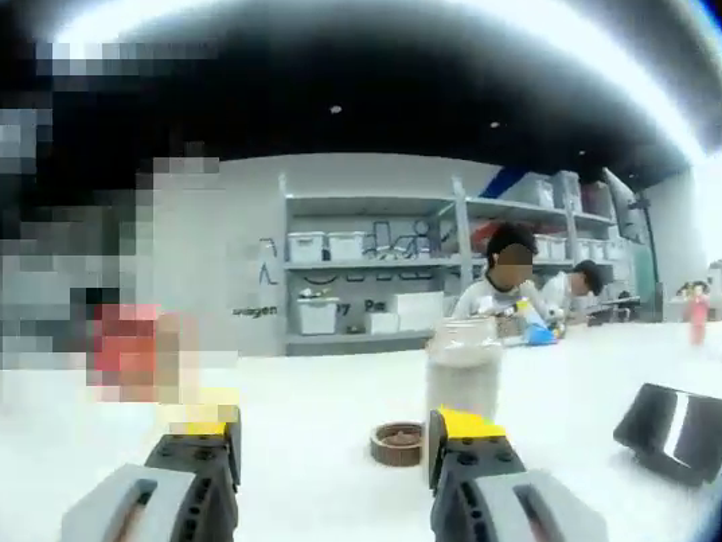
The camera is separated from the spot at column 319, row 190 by 285 cm.
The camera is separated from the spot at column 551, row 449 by 23 cm.
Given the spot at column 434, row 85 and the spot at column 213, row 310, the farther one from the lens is the spot at column 213, row 310.
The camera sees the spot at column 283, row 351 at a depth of 260 cm.
